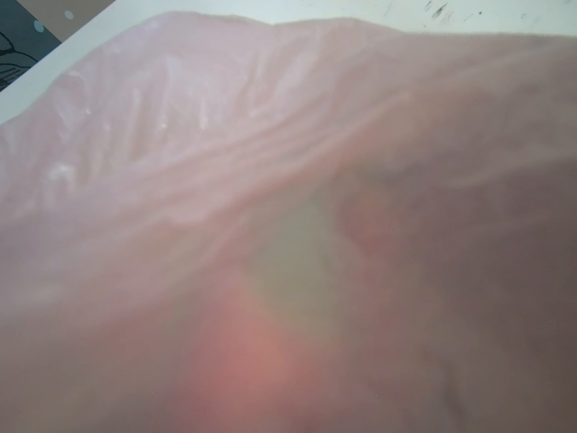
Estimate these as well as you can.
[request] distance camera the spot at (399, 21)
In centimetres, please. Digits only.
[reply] 18.2
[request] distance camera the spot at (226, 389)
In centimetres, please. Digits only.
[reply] 7.9
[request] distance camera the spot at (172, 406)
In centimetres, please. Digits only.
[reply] 12.7
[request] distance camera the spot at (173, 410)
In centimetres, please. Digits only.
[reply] 12.6
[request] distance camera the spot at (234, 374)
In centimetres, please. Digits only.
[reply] 12.5
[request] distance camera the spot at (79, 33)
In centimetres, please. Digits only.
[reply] 22.9
